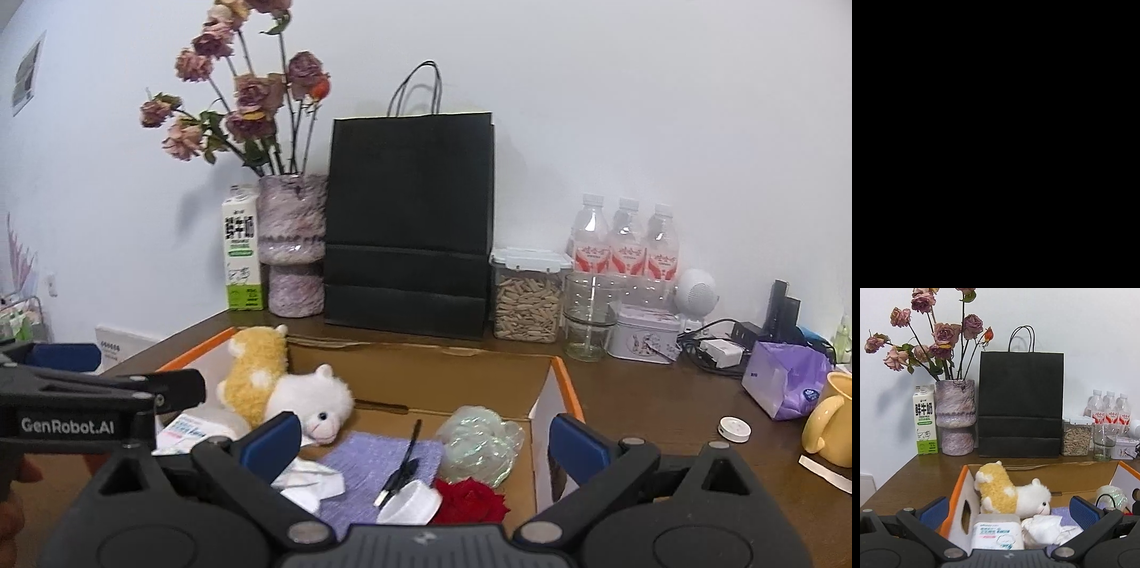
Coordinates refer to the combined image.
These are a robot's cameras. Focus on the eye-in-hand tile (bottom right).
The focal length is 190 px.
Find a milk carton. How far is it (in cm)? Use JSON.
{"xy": [925, 421], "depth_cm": 57.5}
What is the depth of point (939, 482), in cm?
42.6
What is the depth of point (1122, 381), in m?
0.618
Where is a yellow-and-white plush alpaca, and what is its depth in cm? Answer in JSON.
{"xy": [1011, 497], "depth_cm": 28.3}
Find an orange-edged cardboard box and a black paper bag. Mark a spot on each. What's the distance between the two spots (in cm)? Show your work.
Orange-edged cardboard box: at (958, 487), depth ≈ 26.5 cm
Black paper bag: at (1021, 405), depth ≈ 55.1 cm
Gap in the image plane ≈ 21.7 cm
Depth gap = 55.1 - 26.5 = 28.6 cm
Straight-line distance = √(gap in the image plane² + depth gap²) = √(21.7² + 28.6²) = 35.9 cm
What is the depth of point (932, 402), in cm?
56.5
